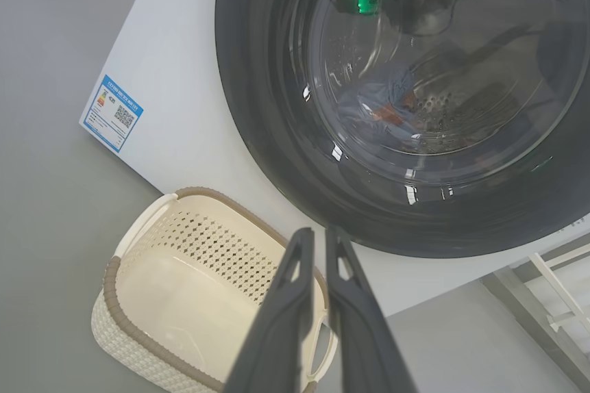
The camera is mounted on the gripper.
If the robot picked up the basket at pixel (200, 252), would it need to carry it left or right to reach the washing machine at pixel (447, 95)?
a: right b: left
a
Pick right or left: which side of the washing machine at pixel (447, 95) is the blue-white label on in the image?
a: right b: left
b
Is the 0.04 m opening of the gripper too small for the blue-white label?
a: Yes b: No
a
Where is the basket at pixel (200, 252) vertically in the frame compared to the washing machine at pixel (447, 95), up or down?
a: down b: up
a
